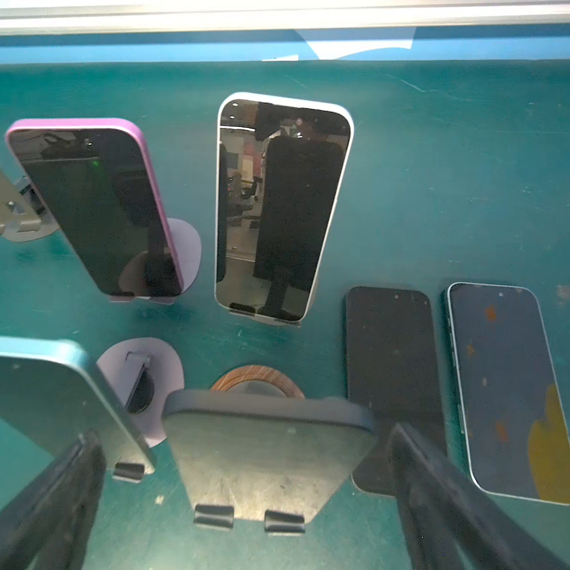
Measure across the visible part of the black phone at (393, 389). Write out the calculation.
Actual size ≈ 7.2 cm
Edge pixels: (347, 392), (439, 387)
Size in the image = sqrt((439 - 347)^2 + (392 - 387)^2) = 92 px
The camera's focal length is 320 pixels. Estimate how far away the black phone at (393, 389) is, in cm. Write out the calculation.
Depth = focal length * actual size / size in the image = 320 * 7.2 / 92 = 25.0 cm
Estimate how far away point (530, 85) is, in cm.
37.3
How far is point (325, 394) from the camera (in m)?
0.261
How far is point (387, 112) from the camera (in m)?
0.372
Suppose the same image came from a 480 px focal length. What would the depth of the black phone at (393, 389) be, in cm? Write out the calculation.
Depth = focal length * actual size / size in the image = 480 * 7.2 / 92 = 37.6 cm
